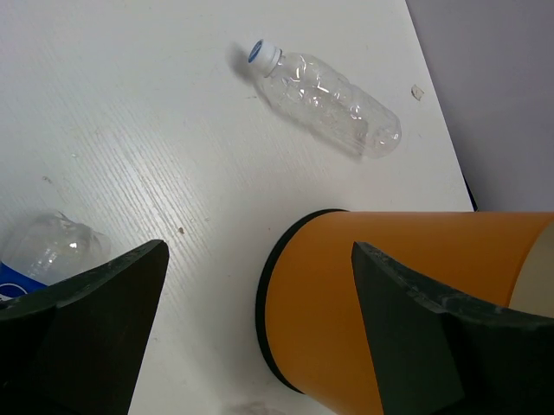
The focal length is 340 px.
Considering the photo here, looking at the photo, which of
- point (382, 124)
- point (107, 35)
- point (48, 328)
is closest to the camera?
point (48, 328)

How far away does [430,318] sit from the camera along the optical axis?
78 millimetres

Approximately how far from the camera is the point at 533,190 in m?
0.573

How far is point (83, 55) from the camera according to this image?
0.941ft

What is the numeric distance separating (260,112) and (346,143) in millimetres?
124

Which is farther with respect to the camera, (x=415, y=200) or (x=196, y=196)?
(x=415, y=200)

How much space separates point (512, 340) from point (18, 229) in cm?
31.1

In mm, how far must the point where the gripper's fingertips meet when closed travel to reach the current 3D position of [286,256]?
219

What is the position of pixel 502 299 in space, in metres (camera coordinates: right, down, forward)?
(0.130, 0.050, 0.188)

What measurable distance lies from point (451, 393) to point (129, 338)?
95mm

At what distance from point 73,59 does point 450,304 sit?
0.327m

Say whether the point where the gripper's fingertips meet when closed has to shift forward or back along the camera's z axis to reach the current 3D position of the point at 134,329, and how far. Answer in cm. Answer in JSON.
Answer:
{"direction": "back", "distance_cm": 3.3}

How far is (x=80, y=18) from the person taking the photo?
0.939ft

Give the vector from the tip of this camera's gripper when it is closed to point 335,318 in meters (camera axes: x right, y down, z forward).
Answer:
(0.058, 0.071, 0.126)

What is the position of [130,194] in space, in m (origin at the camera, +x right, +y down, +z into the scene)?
(-0.126, -0.015, 0.305)

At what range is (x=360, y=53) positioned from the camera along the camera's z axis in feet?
1.543

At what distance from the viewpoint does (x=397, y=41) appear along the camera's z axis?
0.517 metres

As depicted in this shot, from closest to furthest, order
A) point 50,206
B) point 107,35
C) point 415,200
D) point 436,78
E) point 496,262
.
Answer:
point 496,262, point 50,206, point 107,35, point 415,200, point 436,78

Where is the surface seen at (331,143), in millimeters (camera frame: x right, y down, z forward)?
(79, -86, 438)

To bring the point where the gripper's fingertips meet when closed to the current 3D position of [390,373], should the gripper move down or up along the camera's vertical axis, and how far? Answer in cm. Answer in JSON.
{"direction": "down", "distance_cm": 3.4}

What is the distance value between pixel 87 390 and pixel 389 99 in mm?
517

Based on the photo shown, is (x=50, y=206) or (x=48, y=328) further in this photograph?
(x=50, y=206)

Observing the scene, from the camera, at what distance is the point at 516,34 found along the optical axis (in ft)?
1.550

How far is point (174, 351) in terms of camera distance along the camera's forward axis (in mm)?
324

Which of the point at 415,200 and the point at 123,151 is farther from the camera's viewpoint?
the point at 415,200

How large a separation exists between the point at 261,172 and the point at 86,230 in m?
0.186

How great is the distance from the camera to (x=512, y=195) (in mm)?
603
